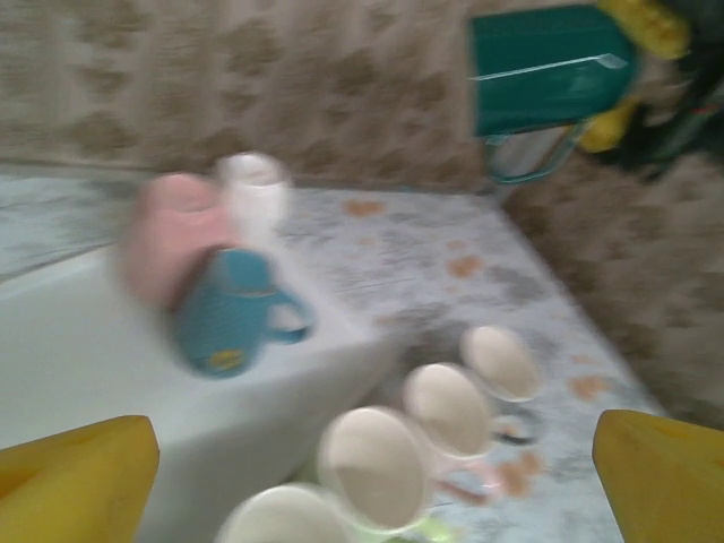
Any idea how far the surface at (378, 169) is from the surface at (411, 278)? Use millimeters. Roughly 228 millimeters.
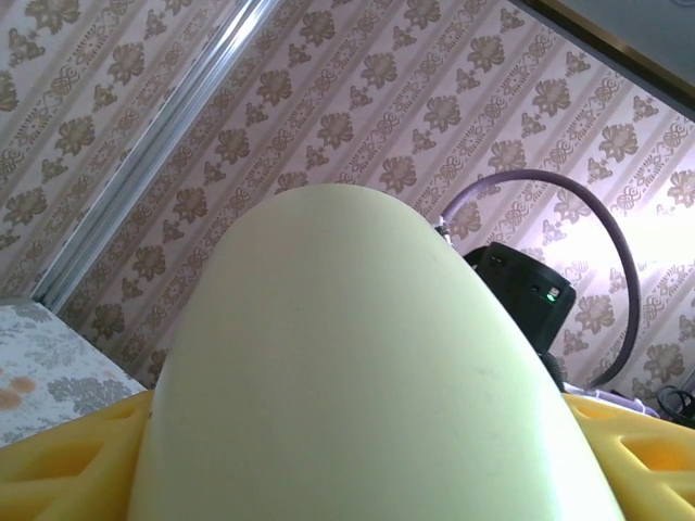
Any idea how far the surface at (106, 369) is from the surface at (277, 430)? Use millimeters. Roughly 767 millimeters.
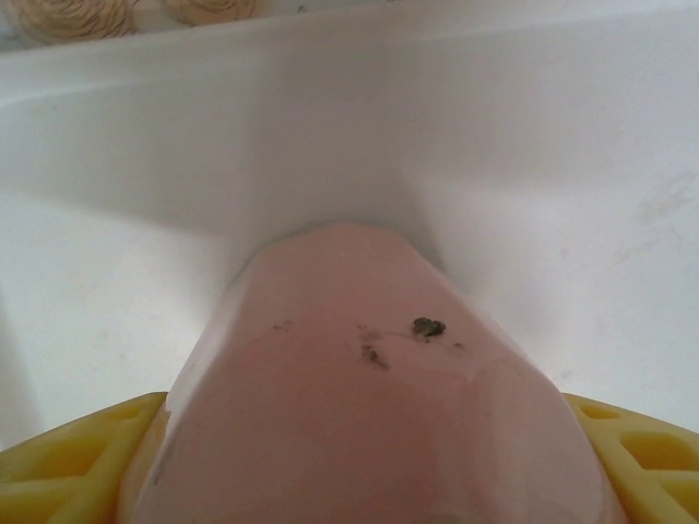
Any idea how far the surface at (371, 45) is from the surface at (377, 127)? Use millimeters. Roughly 25 millimeters.
